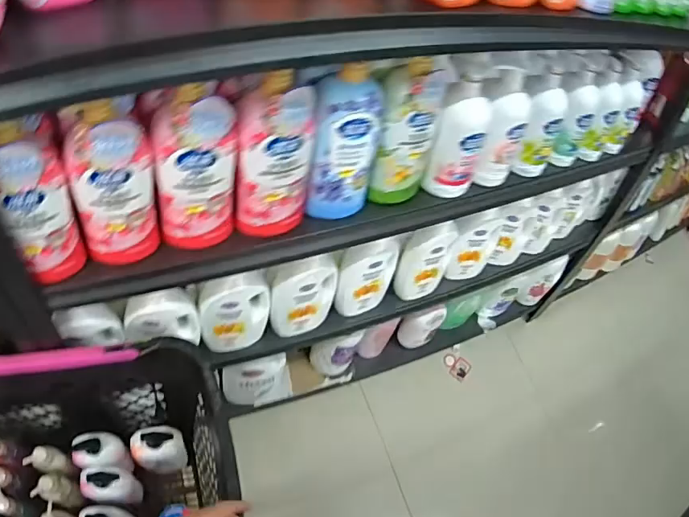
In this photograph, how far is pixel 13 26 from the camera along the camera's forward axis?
1.284 feet

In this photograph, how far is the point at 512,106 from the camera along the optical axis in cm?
74.2

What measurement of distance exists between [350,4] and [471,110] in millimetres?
258

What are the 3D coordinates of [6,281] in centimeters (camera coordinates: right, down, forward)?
(-42.6, 3.8, 52.7)

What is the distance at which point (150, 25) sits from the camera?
45.4cm

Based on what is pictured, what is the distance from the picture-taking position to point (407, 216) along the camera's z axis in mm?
824

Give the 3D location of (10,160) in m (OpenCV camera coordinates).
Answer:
(-0.331, -0.098, 0.407)

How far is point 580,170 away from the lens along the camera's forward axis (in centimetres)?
99.2

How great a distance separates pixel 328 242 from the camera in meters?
0.796

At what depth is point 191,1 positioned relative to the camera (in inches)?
18.60

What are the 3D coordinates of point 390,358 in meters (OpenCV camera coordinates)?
(0.144, 0.290, 1.437)

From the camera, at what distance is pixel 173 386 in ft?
2.593

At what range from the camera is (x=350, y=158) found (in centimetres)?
66.4
